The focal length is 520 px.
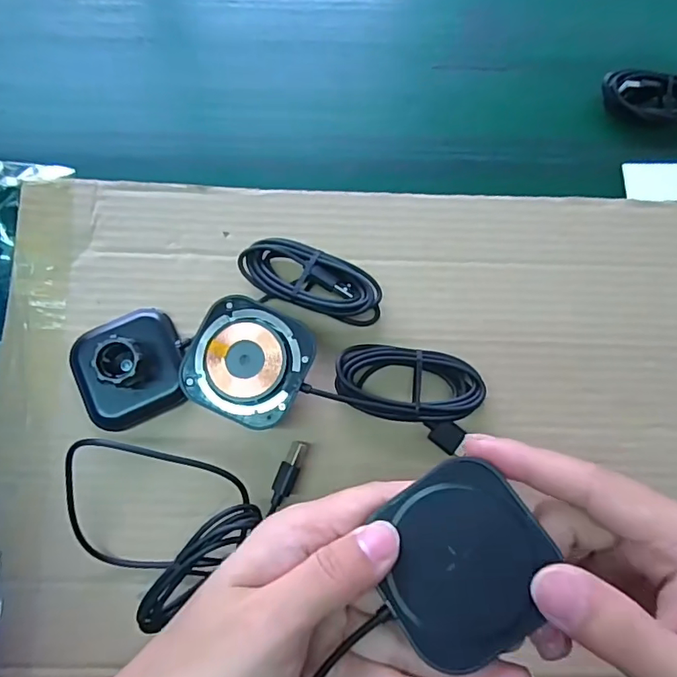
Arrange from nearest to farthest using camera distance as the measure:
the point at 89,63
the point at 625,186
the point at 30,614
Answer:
the point at 30,614 < the point at 625,186 < the point at 89,63

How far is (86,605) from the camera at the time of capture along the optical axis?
26.4 centimetres

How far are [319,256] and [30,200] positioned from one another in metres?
0.176

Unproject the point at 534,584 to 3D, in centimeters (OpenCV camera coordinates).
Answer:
(6.4, 8.0, 17.1)

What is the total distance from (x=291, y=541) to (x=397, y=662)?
2.29 inches

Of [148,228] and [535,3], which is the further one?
[535,3]

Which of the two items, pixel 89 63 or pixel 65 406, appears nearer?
pixel 65 406

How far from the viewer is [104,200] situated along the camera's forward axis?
0.317m

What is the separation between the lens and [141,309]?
299 mm

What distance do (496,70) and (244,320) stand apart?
0.266 m

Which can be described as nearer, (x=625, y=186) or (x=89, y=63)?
(x=625, y=186)

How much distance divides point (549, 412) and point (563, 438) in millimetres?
16

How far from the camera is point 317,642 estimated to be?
0.626ft

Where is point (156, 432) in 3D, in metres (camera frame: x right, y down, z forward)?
(-0.100, 0.051, 0.285)

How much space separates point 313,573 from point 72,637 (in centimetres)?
17.0

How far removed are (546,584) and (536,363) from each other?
15.0 cm

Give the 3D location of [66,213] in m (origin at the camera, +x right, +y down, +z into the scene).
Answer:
(-0.163, -0.075, 0.312)

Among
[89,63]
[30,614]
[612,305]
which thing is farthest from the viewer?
[89,63]

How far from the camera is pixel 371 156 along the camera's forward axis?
14.95 inches

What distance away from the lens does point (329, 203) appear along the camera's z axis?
0.324 m

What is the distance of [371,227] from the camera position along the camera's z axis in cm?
31.9

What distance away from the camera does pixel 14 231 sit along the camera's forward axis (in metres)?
0.309

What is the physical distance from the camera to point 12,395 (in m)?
0.288
